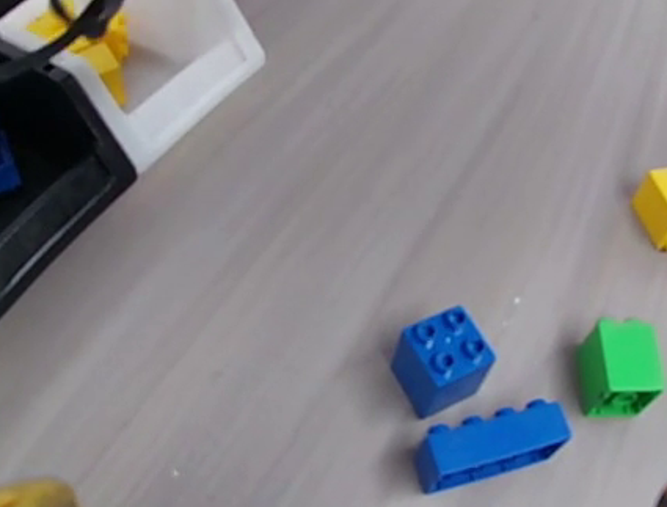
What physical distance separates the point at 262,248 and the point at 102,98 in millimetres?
118

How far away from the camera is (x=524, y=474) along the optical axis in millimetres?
287

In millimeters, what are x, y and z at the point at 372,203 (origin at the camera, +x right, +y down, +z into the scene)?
(23, -29, 376)

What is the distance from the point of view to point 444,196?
0.384 metres

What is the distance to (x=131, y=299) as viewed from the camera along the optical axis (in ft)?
1.079

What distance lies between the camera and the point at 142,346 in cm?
31.4

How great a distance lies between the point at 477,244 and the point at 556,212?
0.195ft

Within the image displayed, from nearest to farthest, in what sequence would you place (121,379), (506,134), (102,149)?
(121,379)
(102,149)
(506,134)

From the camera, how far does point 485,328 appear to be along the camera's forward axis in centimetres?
33.3

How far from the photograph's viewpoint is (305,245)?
35.6 cm

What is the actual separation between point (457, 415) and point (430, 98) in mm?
224

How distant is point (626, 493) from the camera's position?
0.281 m

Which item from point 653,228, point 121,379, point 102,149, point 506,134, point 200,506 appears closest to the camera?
point 200,506

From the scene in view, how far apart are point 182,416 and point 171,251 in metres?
0.095

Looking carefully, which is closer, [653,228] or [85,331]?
[85,331]

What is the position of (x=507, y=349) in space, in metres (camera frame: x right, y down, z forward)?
(0.089, 0.049, 0.327)

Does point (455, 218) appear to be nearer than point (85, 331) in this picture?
No

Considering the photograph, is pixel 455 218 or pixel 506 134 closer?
pixel 455 218

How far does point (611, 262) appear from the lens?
1.191 feet

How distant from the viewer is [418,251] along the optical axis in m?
0.359

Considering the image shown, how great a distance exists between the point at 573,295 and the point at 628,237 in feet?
0.213

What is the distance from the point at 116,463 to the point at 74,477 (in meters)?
0.022

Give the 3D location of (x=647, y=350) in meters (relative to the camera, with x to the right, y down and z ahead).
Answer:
(0.153, 0.049, 0.293)
